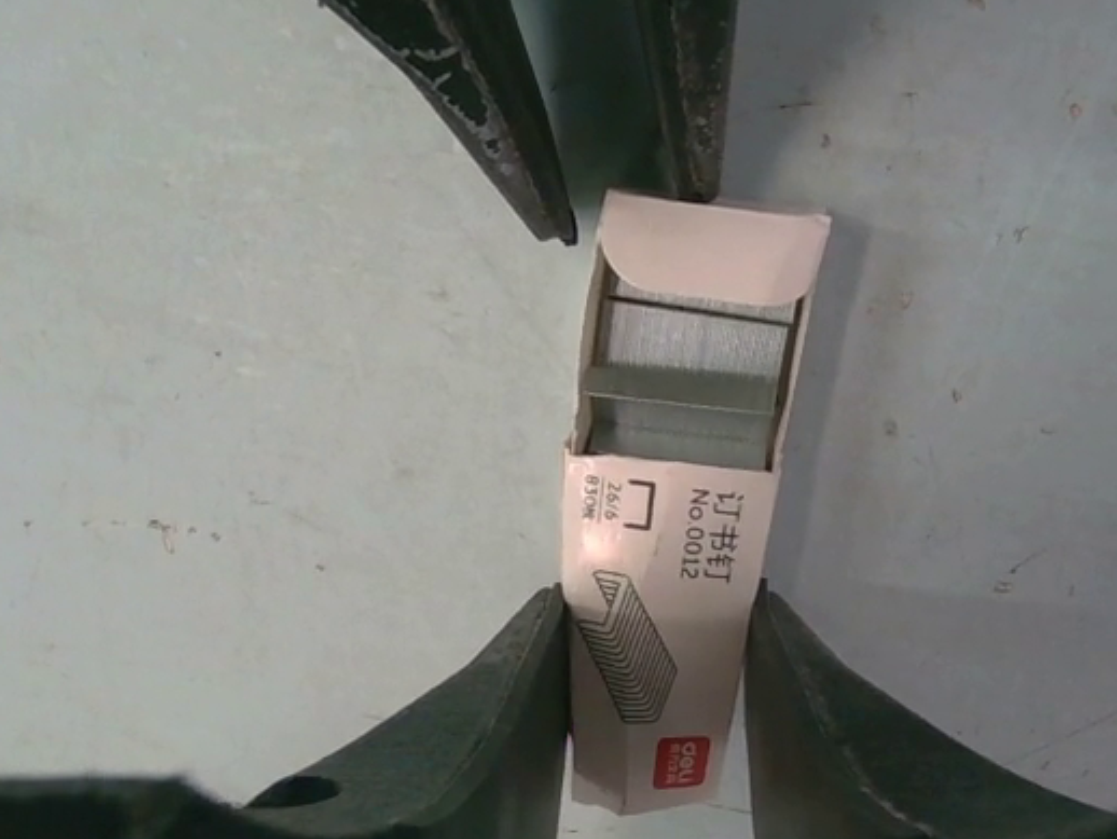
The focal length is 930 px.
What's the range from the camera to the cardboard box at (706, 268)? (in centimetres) 12.0 centimetres
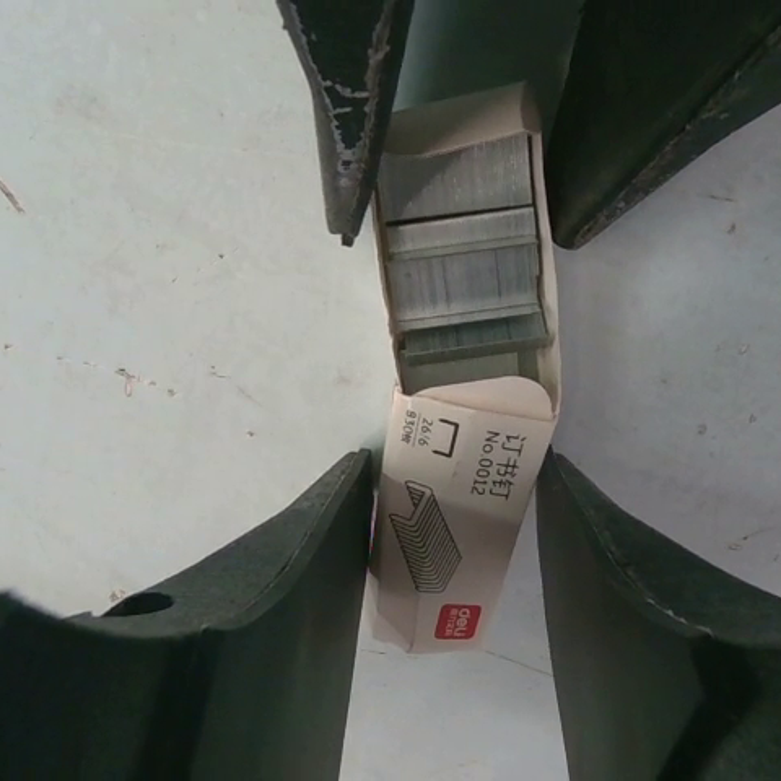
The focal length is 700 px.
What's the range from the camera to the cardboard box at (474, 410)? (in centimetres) 12.2 centimetres
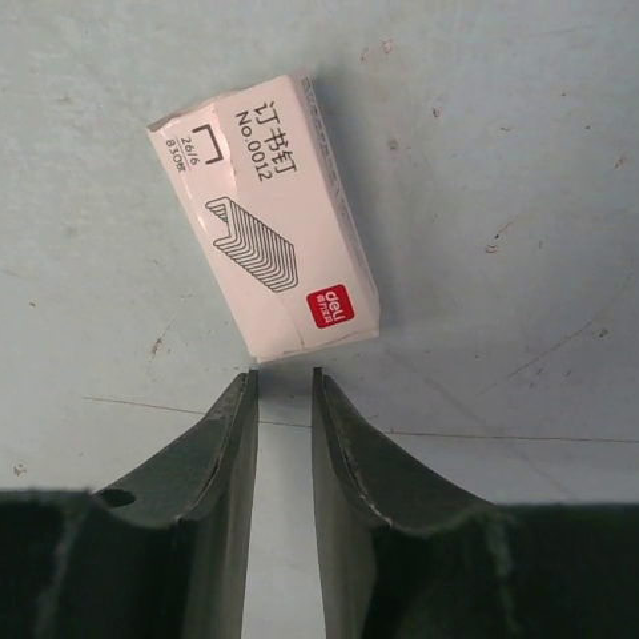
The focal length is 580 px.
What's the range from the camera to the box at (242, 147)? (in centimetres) 10.7 centimetres
